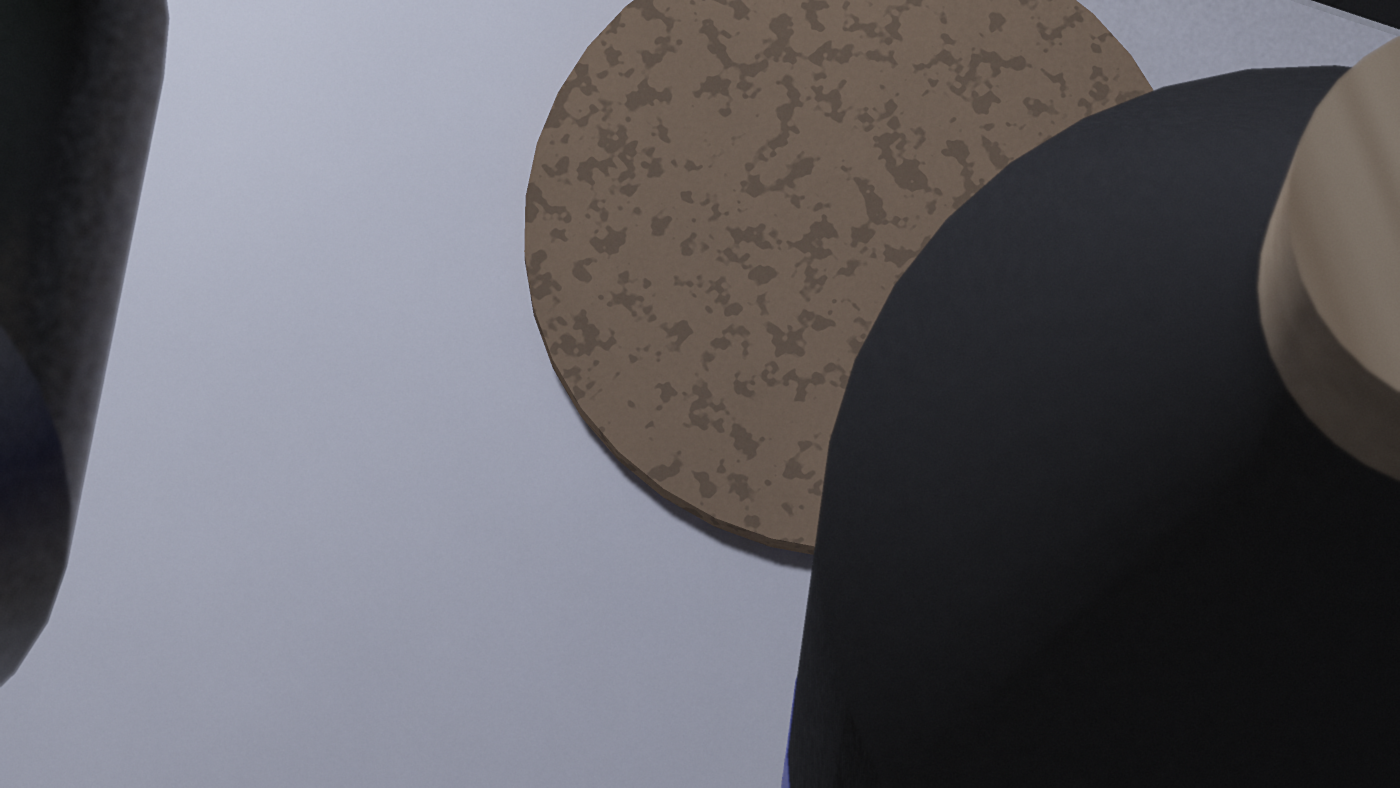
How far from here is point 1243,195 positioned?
1.172 ft

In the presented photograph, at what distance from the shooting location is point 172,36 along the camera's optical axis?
661mm

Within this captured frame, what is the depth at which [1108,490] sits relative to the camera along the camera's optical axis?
35.9 centimetres

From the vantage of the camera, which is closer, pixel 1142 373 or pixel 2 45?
pixel 2 45

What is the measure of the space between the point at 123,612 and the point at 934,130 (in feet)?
0.43

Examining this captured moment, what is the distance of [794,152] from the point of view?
0.65 meters

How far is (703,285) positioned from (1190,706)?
0.29 metres

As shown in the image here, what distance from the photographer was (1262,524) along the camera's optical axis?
0.35m

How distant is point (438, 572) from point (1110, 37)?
121 mm

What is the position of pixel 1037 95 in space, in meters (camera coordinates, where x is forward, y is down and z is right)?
(0.656, -0.042, 0.047)

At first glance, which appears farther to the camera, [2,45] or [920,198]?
[920,198]

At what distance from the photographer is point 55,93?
28.5cm

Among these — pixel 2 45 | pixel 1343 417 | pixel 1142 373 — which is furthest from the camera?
pixel 1142 373

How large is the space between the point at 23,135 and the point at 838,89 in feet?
1.25

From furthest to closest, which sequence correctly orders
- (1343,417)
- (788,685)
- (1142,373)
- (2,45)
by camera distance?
(788,685), (1142,373), (1343,417), (2,45)

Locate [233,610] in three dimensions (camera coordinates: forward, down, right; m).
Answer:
(0.635, 0.029, -0.063)

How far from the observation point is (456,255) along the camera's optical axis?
25.65 inches

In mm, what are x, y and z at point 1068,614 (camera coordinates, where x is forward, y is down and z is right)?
(366, 17, 29)

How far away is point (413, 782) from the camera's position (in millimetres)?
628

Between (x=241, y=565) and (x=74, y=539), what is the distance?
23 mm

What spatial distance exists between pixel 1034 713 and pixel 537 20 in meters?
0.30

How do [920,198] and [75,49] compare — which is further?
[920,198]

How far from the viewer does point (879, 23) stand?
65.9cm
